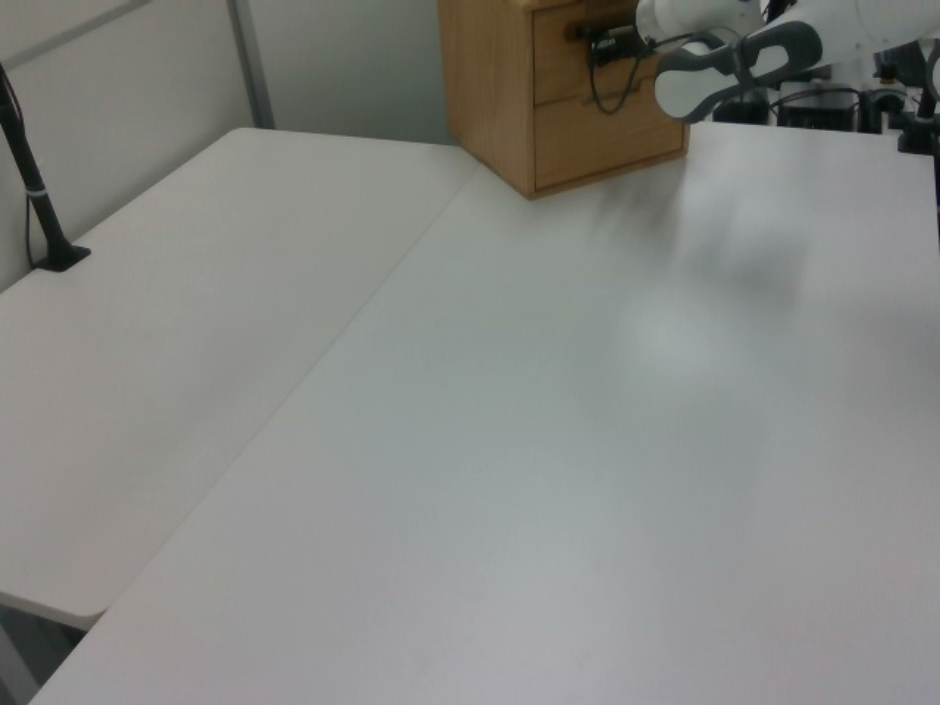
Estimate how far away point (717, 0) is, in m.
1.17
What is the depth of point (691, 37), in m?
1.27
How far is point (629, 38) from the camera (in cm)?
134.2
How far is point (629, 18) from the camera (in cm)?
133.6
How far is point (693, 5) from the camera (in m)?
1.20
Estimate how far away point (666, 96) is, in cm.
121.3
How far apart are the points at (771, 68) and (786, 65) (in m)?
0.02
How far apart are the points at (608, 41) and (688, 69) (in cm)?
24.4
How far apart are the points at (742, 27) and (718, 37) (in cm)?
3.2
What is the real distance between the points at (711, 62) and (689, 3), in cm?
11.4
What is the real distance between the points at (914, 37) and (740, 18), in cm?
25.0
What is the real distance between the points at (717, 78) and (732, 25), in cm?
10.9
